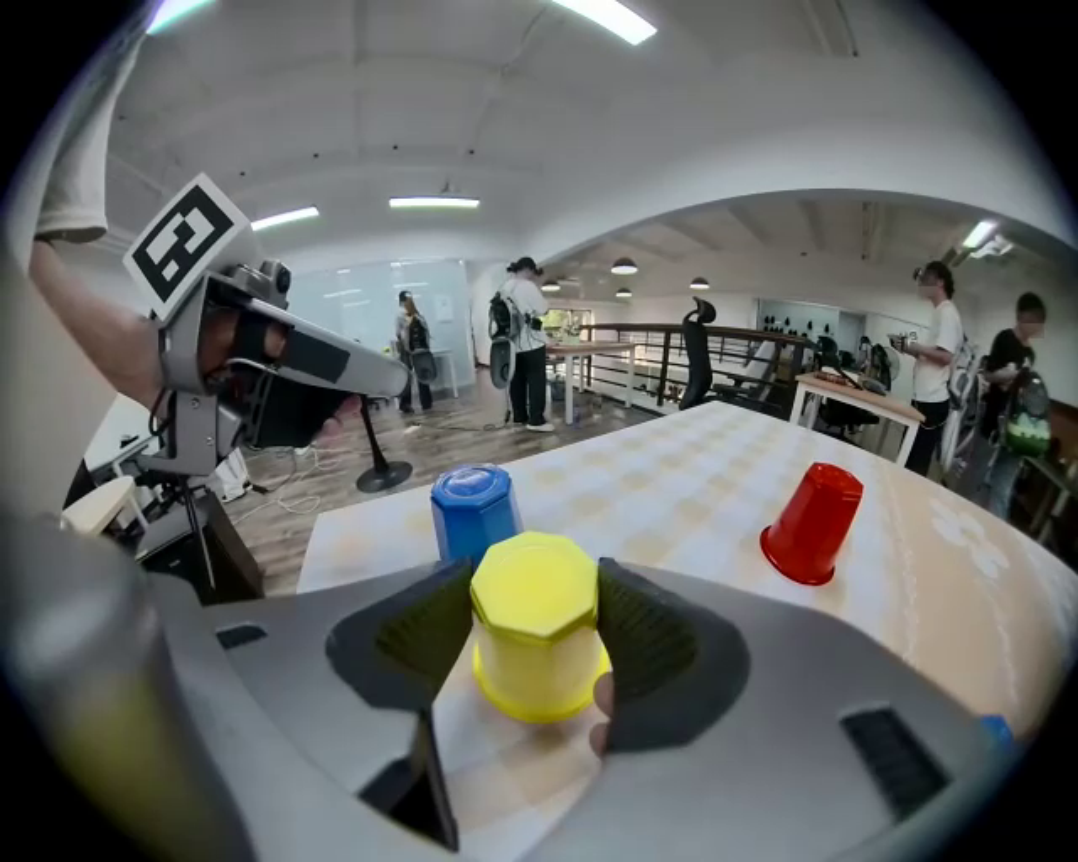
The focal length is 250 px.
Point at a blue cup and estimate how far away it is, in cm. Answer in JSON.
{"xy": [474, 504], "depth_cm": 12.7}
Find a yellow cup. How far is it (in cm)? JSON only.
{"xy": [541, 657], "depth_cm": 7.1}
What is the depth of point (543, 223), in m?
3.391
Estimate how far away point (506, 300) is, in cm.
196.4
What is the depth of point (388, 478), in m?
1.642
